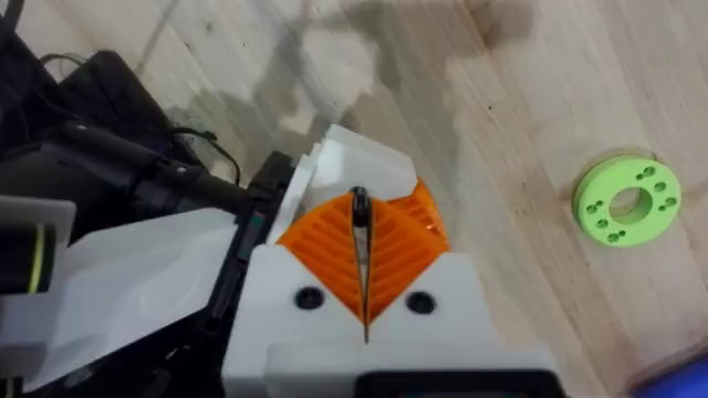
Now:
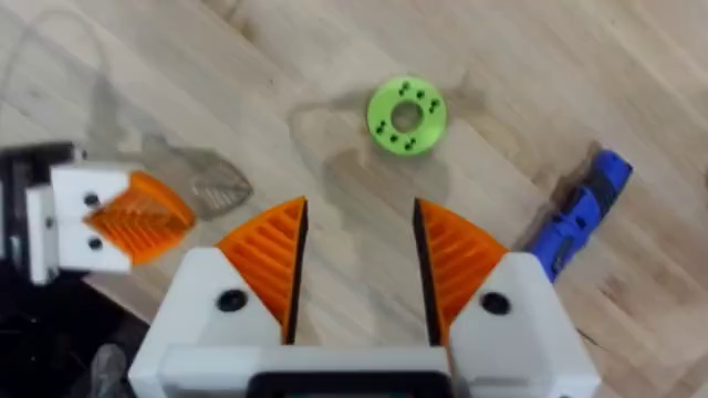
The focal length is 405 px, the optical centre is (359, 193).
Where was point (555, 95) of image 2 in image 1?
out of view
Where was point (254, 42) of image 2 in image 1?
[493, 52]
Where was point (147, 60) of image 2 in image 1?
[356, 31]
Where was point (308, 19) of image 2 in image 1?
[569, 49]
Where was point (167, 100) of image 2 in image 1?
[360, 86]
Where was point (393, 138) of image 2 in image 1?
[601, 222]
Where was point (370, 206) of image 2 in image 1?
[529, 274]
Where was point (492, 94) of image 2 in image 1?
out of view
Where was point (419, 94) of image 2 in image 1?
[658, 185]
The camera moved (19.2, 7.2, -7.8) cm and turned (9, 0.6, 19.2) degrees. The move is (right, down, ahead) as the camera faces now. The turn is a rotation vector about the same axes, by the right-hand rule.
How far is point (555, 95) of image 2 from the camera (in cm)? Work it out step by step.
Match in image 1: out of view, so can't triangulate
Depth by eye ~ 47.5 cm
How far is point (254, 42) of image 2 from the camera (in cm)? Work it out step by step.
Match in image 1: (493, 52)
Lens distortion: small
Corrected for the turn = (493, 52) rotated by (-9, -0.6, -19.2) degrees = (441, 86)
Shift in x = 441 - 254 = 187 px
Pixels from centre = 441 - 359 = 82 px
Depth = (focal length * move right - pixels from centre * move ahead) / shift = (405 * 19.2 - 82 * (-7.8)) / 187 = (7776 - (-639.6)) / 187 = 8415.6 / 187 = 45.0 cm
